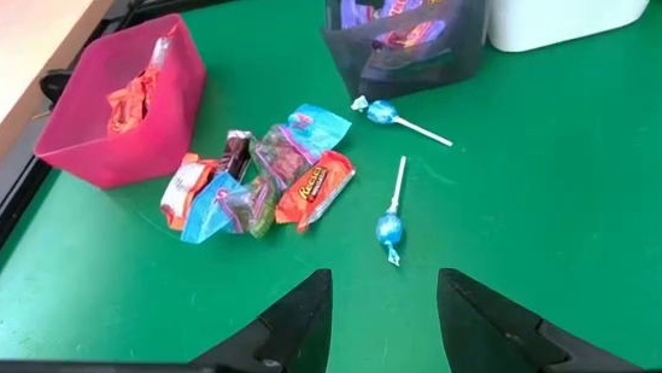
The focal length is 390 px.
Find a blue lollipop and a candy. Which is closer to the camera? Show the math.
Blue lollipop: pixel (390, 223), depth ≈ 27.5 cm
Candy: pixel (306, 198), depth ≈ 30.5 cm
Comparison: 27.5 < 30.5
Closer to the camera: blue lollipop
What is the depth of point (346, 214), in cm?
30.9
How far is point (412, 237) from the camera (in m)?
0.283
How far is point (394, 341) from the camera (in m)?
0.248
